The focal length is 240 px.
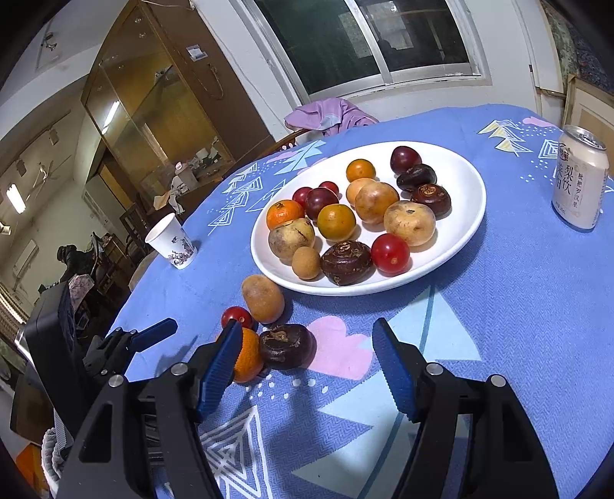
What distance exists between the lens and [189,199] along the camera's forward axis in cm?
125.0

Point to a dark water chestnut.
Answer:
(286, 346)

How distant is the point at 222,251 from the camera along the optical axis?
0.355 metres

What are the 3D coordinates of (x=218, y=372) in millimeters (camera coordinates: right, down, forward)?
(-36, 44, 82)

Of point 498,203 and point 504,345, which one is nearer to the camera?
point 504,345

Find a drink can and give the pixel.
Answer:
(579, 177)

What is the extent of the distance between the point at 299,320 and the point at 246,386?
0.075 metres

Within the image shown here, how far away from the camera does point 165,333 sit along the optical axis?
20.5 centimetres

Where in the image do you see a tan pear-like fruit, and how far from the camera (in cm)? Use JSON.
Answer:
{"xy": [263, 298], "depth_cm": 18.8}

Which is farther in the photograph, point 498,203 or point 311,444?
point 498,203

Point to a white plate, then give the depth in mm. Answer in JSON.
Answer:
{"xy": [464, 184], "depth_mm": 195}

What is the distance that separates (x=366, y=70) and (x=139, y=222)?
1974mm

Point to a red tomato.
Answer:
[237,316]

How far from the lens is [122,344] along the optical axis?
16.2cm

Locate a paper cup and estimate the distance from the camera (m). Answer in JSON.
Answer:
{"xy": [172, 242], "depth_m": 0.350}

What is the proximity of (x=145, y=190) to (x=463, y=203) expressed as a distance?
2.177 metres

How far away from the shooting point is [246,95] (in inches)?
46.07

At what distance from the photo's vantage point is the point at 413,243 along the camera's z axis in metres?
0.177

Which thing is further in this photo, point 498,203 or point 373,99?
point 373,99

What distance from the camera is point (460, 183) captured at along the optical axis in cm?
20.1

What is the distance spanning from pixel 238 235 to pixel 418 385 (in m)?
0.348

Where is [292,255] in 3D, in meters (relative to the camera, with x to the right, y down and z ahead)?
(-0.015, -0.006, 0.219)

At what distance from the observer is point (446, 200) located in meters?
0.188
